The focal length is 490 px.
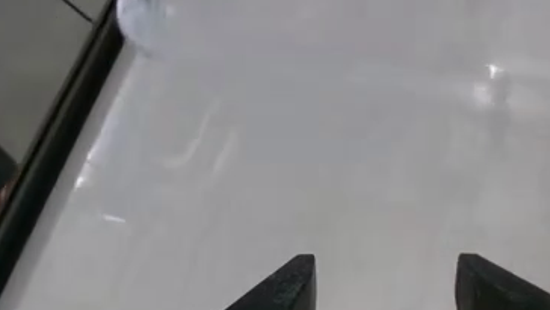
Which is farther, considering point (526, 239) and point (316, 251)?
point (316, 251)

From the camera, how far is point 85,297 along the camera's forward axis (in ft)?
1.038

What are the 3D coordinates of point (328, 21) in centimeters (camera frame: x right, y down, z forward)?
(3.8, -9.1, 34.4)

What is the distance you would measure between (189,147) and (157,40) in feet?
0.369

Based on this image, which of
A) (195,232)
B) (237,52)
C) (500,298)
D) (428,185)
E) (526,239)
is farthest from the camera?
(237,52)

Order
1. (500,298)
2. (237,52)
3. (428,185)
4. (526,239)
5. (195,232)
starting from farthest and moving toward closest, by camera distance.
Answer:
(237,52) → (195,232) → (428,185) → (526,239) → (500,298)

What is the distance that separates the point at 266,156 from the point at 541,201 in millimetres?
162

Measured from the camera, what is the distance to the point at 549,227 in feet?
0.716

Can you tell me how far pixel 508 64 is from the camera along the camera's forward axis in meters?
0.270

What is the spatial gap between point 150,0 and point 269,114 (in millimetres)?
178

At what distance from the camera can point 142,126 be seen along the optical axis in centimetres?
36.8

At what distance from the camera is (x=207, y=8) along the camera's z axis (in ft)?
1.318

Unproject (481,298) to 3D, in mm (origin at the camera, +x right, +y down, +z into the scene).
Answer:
(39, 27, 85)

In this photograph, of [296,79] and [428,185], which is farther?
[296,79]

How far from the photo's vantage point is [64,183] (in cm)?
37.2

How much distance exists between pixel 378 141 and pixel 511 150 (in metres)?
0.074

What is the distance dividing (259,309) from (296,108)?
9.80 inches

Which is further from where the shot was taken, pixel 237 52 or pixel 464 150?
pixel 237 52

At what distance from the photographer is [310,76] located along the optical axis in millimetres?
327

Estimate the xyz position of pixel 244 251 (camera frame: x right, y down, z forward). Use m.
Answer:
(-0.017, 0.056, 0.284)

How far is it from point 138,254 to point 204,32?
17.4cm

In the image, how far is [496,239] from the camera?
0.226m

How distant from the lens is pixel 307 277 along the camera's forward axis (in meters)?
0.091
